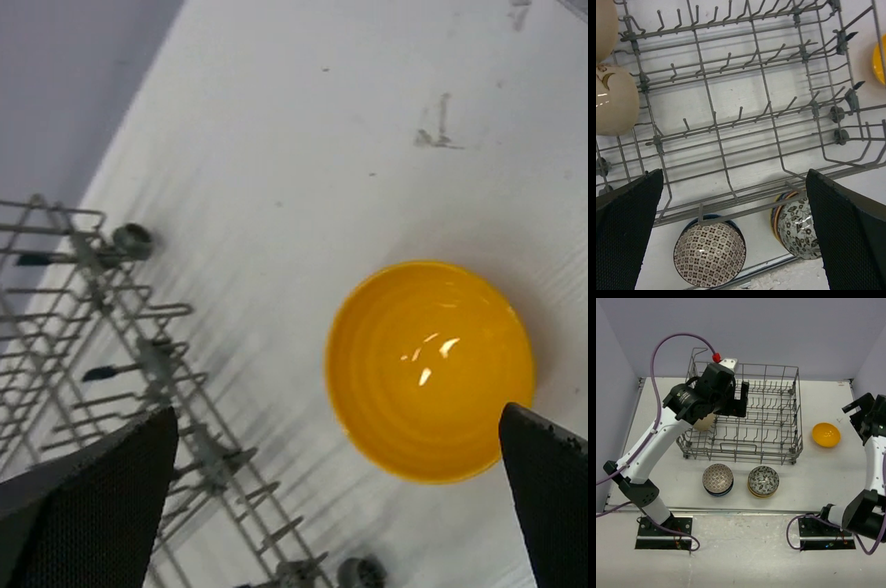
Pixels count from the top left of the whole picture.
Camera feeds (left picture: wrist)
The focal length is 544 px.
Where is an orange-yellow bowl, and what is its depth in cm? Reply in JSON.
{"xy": [430, 413], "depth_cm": 32.9}
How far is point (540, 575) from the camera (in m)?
0.12
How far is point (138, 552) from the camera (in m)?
0.12
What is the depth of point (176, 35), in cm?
44.8
